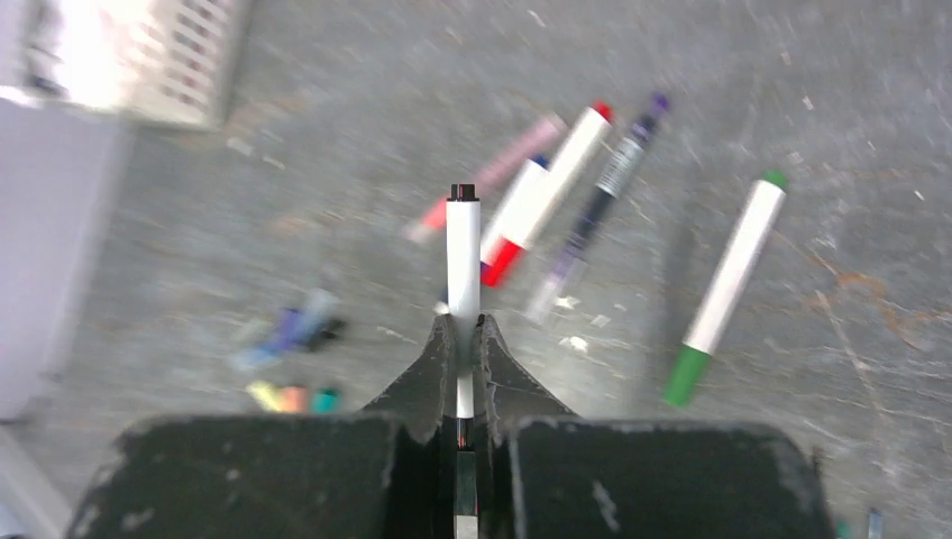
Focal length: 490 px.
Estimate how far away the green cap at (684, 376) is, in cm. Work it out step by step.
Actual size ≈ 3.0 cm
Edge pixels: (673, 404), (696, 350)
Size in the image = √((696 - 673)² + (404 - 350)²) = 59 px
Distance = focal length × actual size / size in the image = 490 × 3.0 / 59 = 24.9 cm
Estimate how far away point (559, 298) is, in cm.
27.8
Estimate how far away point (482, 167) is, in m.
0.309
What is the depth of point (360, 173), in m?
0.353
